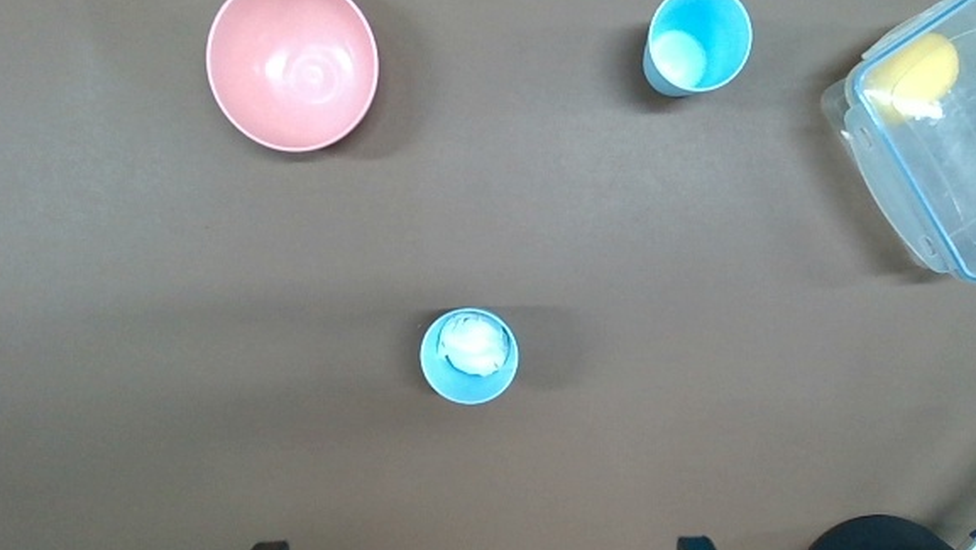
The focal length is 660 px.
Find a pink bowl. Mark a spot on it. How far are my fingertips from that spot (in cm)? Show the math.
Where the fingertips would meet: pixel (486, 547), depth ≈ 16.4 cm
Pink bowl: pixel (291, 44), depth ≈ 54.4 cm
Ahead = object depth − fingertip depth = 54.4 − 16.4 = 38.0 cm
Right of the fingertips ≈ -18.8 cm
Down from the fingertips ≈ -28.1 cm
Total distance = √(ahead² + right² + down²) = √(38.0² + (-18.8)² + (-28.1)²) = 50.9 cm
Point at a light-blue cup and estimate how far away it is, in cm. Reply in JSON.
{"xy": [697, 51], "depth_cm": 55.1}
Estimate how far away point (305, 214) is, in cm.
57.5
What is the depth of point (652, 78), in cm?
54.0
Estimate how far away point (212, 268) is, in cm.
58.2
